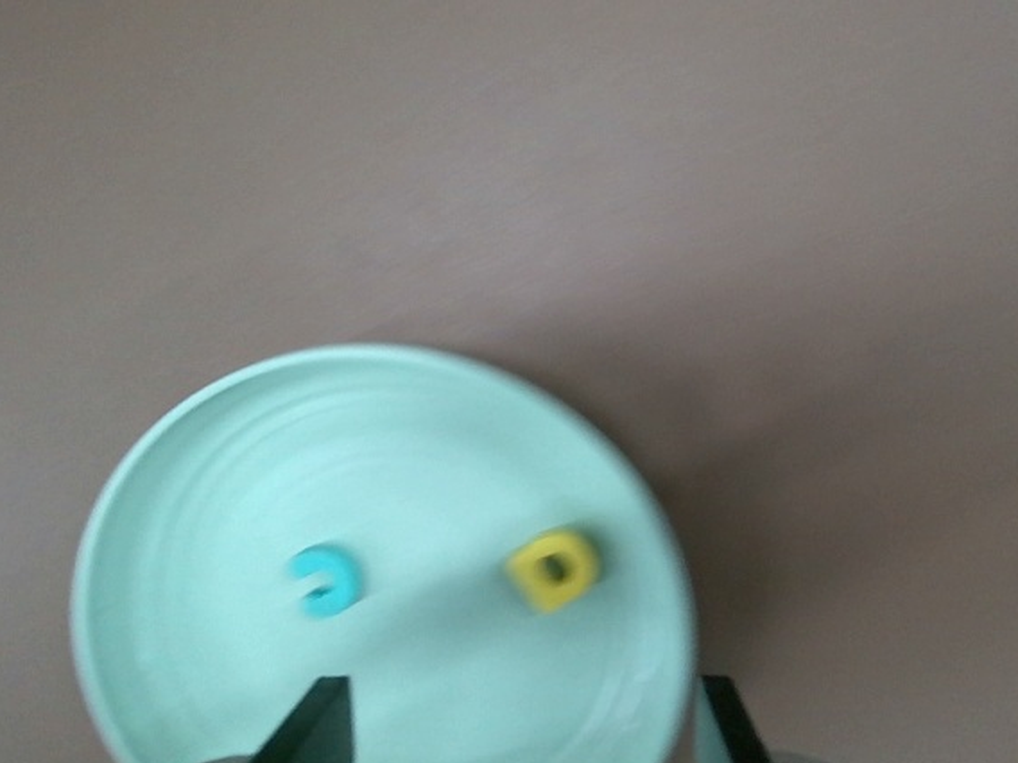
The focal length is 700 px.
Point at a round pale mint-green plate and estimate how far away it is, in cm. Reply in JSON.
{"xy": [517, 726], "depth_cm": 24.6}
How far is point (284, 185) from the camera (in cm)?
21.6
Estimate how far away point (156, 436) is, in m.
0.207
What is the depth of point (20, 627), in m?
0.246
